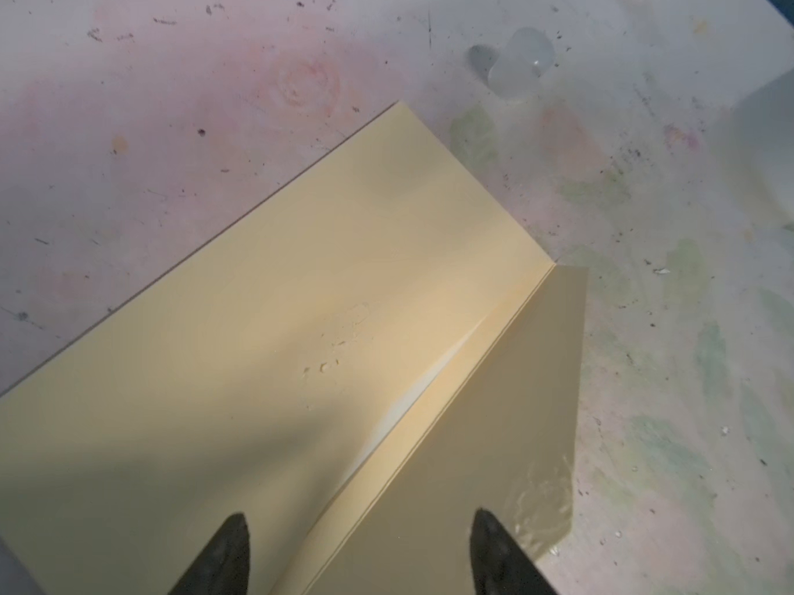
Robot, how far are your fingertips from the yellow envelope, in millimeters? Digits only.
64
